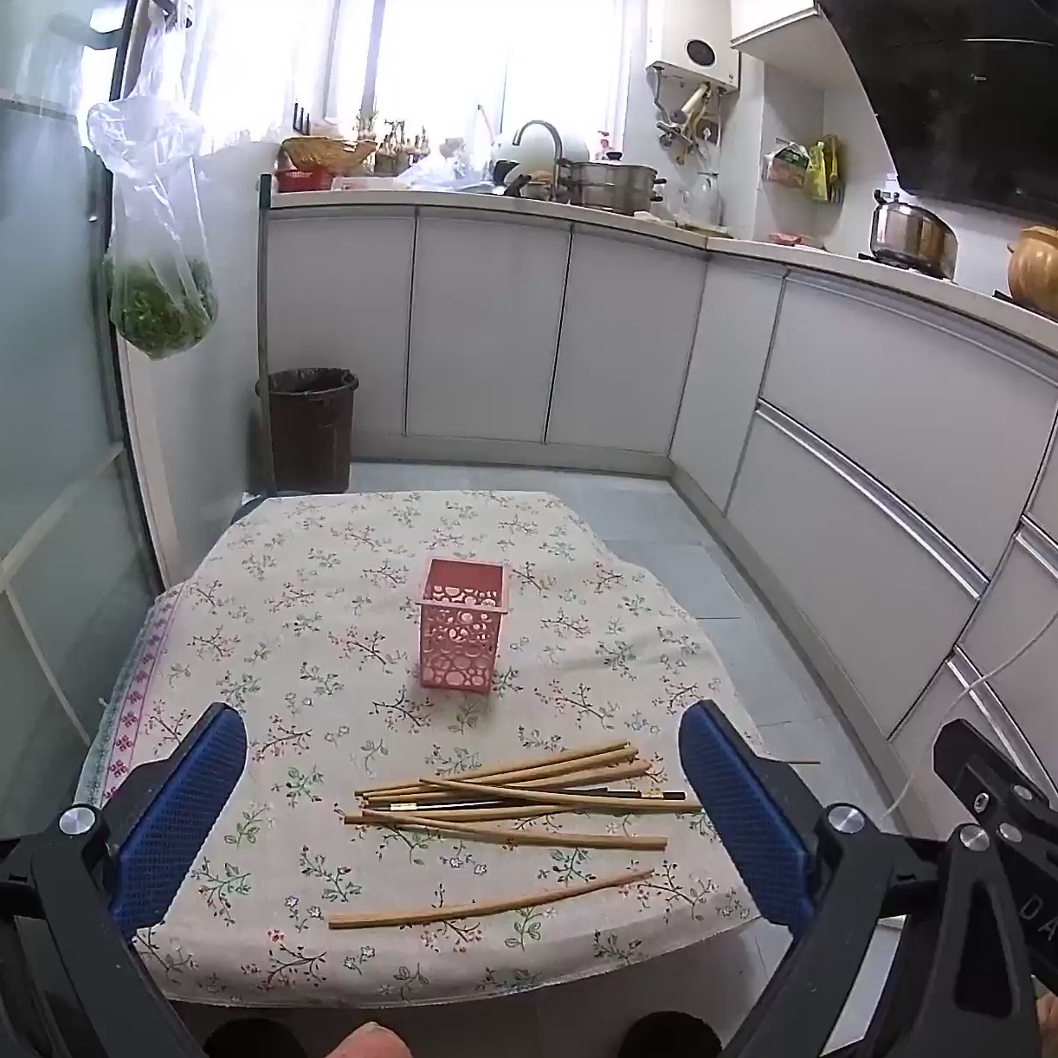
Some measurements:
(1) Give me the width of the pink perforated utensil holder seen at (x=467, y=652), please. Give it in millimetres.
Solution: I'd estimate 72 millimetres.
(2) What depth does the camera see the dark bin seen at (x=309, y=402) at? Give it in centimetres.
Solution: The dark bin seen at (x=309, y=402) sits about 119.9 centimetres away.
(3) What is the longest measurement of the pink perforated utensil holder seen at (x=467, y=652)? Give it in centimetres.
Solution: Around 12.7 centimetres long.
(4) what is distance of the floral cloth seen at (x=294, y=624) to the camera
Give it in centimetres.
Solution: Maybe 57.6 centimetres.
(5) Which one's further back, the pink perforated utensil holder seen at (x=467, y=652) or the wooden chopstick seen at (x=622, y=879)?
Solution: The farther one is the pink perforated utensil holder.
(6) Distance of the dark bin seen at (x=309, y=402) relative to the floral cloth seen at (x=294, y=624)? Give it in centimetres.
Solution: Roughly 78.9 centimetres in a straight line.
